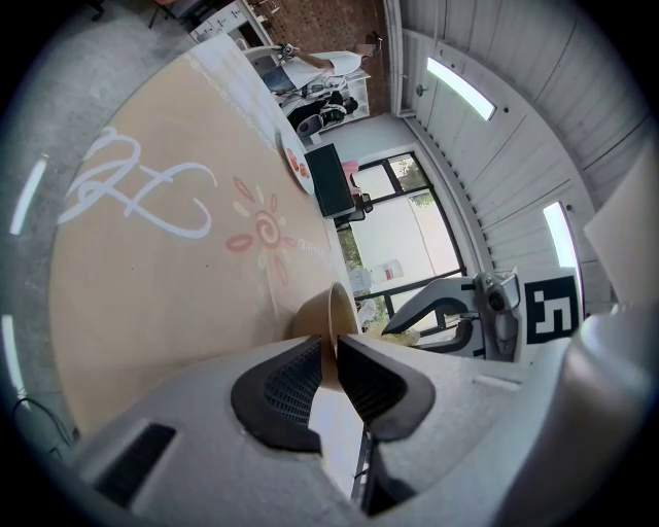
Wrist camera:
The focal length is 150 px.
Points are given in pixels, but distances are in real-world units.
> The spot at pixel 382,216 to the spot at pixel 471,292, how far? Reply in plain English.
Between the spot at pixel 382,216 and the spot at pixel 471,292, the distance is 297.5 centimeters.
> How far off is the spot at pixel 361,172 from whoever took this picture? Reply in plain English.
From where the picture was taken, the spot at pixel 361,172 is about 305.6 centimeters away.
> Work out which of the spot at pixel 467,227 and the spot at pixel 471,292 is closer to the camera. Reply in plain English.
Between the spot at pixel 467,227 and the spot at pixel 471,292, the one that comes first in depth is the spot at pixel 471,292.
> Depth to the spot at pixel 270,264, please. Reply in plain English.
The camera sees the spot at pixel 270,264 at a depth of 14.1 centimeters.
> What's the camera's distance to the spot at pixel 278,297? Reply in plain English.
The spot at pixel 278,297 appears at a camera distance of 13.8 centimeters.
